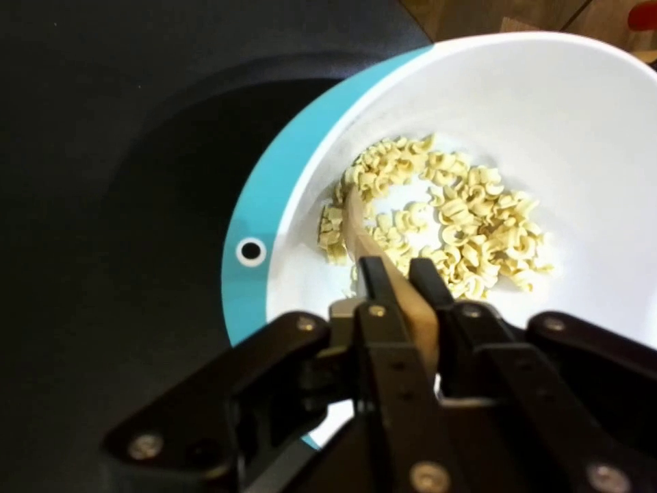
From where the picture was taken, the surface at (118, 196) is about 0.373 m away.
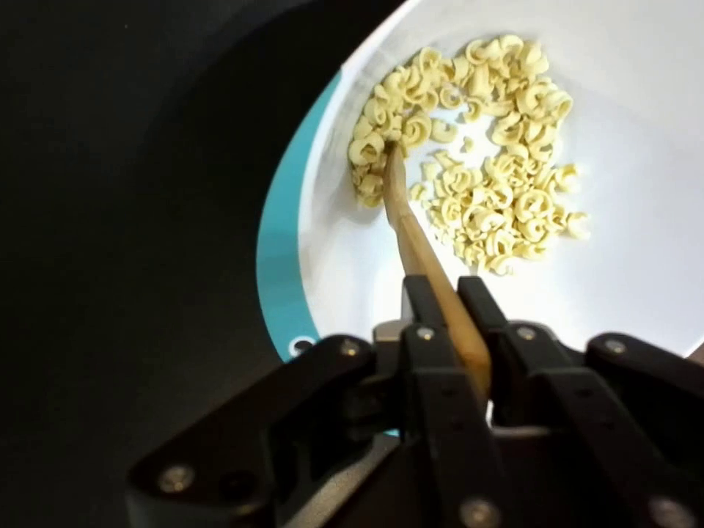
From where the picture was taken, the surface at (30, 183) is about 0.355 m away.
